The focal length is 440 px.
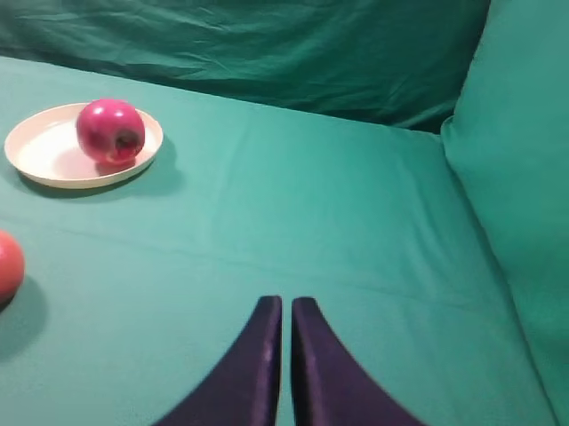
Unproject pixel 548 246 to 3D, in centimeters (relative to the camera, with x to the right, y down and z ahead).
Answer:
(24.8, 3.8, 41.4)

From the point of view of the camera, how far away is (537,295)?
0.42m

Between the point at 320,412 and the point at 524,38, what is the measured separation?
21.92 inches

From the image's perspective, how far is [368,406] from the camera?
70 millimetres

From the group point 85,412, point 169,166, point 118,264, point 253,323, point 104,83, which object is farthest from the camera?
point 104,83

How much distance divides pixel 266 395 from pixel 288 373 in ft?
1.06

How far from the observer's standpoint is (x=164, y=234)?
19.03 inches

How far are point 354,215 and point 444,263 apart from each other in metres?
0.12

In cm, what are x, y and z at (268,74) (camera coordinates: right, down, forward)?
(-2.5, -22.2, 74.5)

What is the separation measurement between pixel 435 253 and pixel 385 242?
0.190ft

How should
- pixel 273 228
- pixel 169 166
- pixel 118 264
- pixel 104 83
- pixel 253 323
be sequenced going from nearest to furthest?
pixel 253 323 < pixel 118 264 < pixel 273 228 < pixel 169 166 < pixel 104 83

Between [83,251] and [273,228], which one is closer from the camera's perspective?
[83,251]

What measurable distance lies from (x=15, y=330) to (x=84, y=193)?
18.7 centimetres

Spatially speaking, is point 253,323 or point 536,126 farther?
point 536,126

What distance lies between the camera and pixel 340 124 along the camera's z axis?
0.72 metres

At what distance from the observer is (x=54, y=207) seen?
1.628 ft

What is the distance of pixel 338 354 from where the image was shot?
0.09 metres

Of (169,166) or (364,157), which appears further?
(364,157)

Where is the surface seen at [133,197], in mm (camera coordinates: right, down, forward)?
(-178, -10, 524)

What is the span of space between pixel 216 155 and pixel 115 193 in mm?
147

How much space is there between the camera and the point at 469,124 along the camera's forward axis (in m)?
0.63

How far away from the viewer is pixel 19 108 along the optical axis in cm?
64.0

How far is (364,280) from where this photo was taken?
1.529 ft
